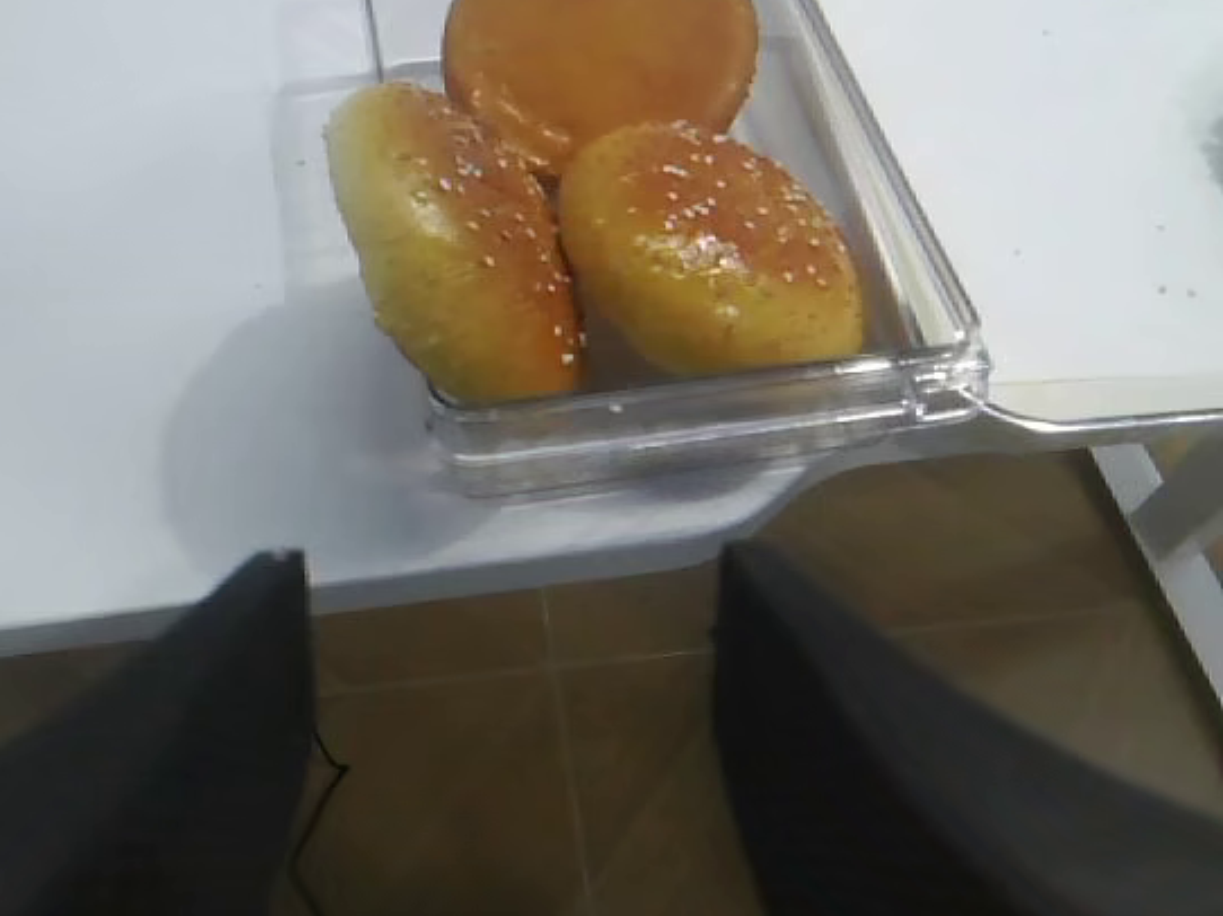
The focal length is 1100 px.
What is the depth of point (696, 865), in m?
1.035
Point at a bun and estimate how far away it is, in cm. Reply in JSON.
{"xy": [587, 28], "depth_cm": 33.1}
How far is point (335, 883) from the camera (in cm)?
103.7
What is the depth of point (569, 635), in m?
1.172
